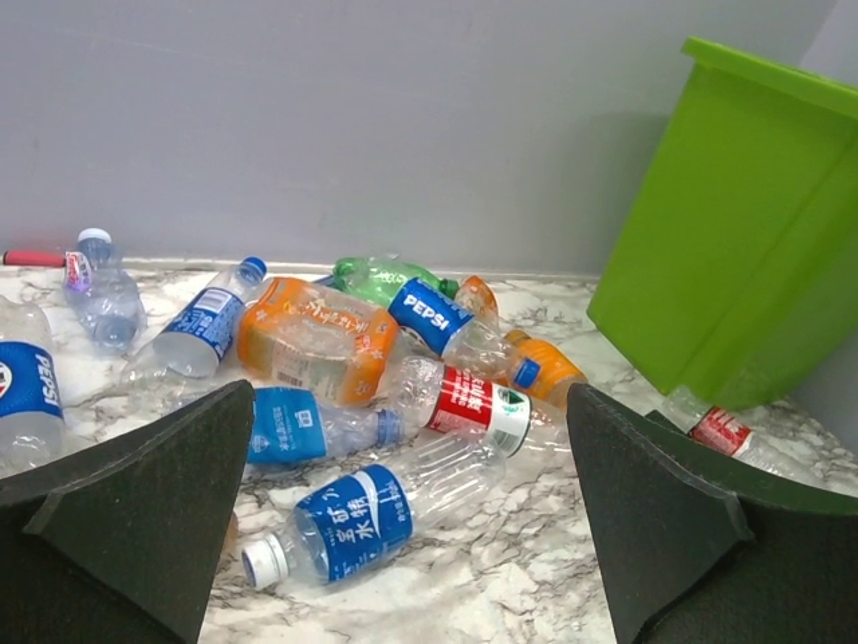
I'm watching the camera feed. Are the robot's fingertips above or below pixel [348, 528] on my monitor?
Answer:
In the image, the robot's fingertips are above pixel [348, 528].
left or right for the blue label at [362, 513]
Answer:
Hmm, left.
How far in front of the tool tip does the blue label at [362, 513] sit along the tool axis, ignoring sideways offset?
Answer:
Close to 0.057 meters.
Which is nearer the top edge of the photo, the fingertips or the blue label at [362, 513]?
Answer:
The fingertips are nearer the top of the photo than the blue label at [362, 513].
